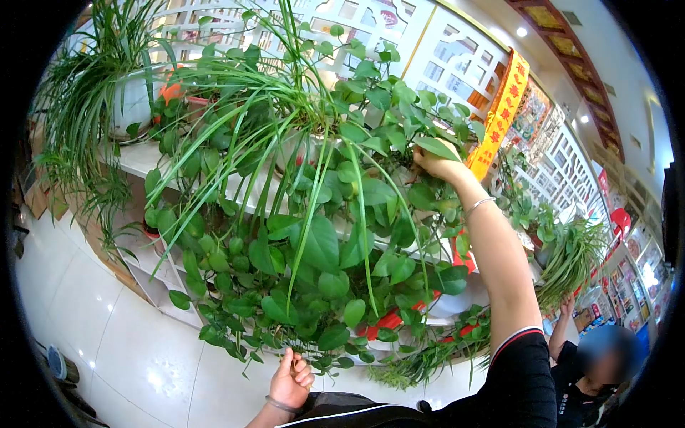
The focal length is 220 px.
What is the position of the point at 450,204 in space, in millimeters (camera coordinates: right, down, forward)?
(196, -22, 375)

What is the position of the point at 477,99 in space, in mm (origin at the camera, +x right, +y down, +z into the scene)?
(447, -395, 562)

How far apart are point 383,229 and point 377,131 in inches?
8.07

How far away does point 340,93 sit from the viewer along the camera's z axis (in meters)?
0.522

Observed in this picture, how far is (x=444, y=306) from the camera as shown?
2.382 feet

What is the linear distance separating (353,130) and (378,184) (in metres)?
0.141

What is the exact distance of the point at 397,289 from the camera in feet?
1.474

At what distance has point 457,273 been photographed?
38.4 centimetres

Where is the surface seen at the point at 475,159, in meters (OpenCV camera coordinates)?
(0.407, -0.178, 0.583)

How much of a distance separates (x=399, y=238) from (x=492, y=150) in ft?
1.655

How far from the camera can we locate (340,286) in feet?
1.215

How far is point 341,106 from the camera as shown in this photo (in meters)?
0.490

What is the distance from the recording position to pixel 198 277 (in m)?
0.386

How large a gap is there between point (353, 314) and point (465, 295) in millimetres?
523

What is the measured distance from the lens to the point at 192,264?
0.376m

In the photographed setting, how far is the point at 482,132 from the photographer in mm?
516

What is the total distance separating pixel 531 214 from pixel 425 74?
58.5 cm
